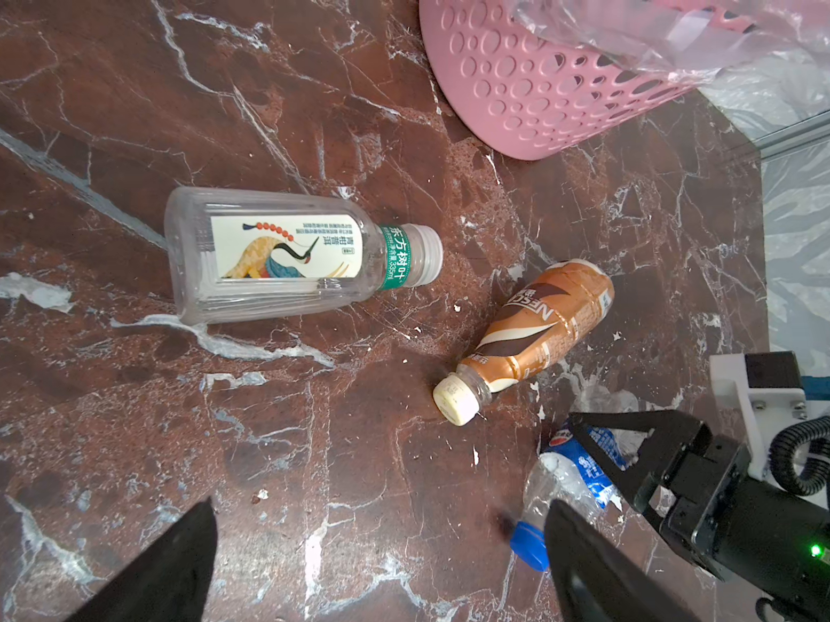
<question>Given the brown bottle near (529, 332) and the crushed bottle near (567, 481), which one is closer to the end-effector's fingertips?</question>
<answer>the brown bottle</answer>
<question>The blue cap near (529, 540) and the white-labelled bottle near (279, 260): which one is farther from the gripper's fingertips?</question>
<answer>the blue cap</answer>
